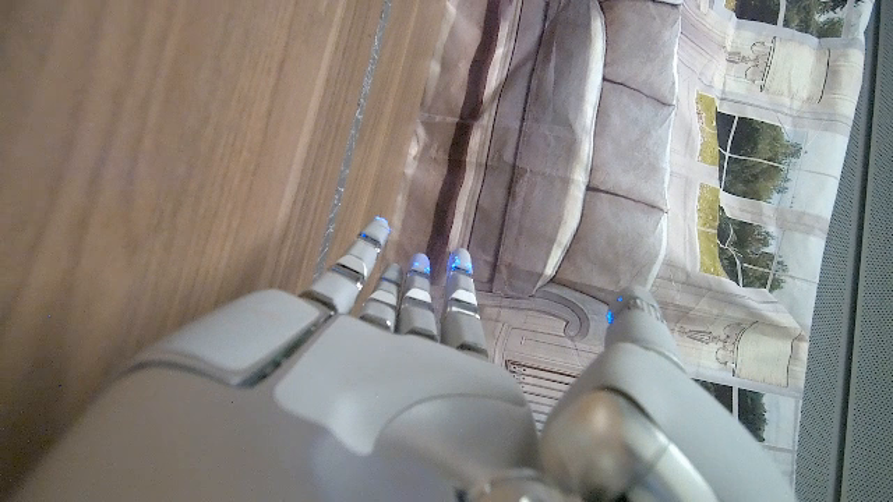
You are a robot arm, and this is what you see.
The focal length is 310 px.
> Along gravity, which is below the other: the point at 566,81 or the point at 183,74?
point at 183,74
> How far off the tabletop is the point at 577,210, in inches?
11.6
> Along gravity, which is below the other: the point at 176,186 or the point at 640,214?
point at 176,186
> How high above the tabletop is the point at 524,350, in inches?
11.1
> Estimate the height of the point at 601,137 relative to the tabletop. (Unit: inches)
12.4
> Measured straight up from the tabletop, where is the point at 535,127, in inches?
8.0
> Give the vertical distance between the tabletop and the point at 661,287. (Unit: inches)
18.3
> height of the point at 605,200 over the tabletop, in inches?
13.2
